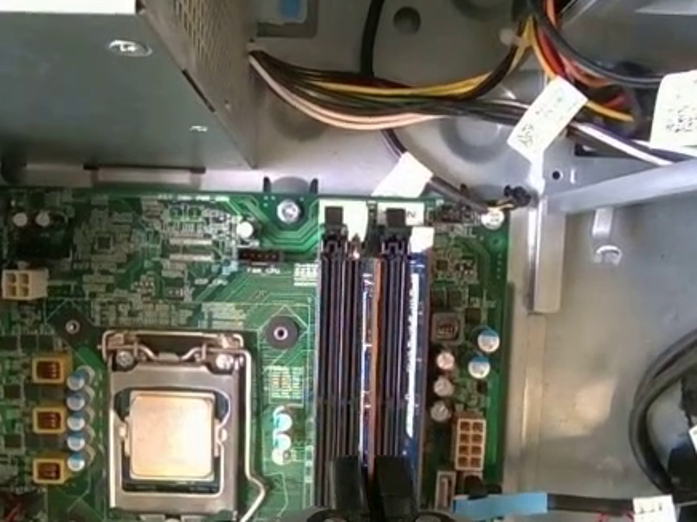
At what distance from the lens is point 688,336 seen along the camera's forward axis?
0.241m

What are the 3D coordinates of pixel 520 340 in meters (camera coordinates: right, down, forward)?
(0.065, 0.031, 0.241)

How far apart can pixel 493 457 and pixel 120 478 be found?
0.444ft

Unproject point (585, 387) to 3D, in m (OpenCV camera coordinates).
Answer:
(0.093, 0.050, 0.249)

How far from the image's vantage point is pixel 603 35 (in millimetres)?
194

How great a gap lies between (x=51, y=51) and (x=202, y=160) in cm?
11.4

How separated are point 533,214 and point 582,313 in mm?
46

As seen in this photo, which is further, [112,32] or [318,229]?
[318,229]

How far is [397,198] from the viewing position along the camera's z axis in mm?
228

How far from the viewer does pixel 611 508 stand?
8.81 inches

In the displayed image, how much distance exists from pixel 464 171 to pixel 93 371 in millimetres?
153

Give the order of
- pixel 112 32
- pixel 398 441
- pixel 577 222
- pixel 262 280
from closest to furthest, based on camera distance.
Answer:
pixel 112 32 < pixel 398 441 < pixel 262 280 < pixel 577 222

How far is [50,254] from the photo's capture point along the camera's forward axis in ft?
0.720

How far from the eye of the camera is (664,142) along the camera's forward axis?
130 millimetres

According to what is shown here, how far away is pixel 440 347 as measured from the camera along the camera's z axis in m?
0.220

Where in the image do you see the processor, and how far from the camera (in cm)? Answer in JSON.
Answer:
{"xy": [170, 438], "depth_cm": 21.9}

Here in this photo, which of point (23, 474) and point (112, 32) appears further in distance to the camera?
point (23, 474)

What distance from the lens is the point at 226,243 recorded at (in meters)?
0.224
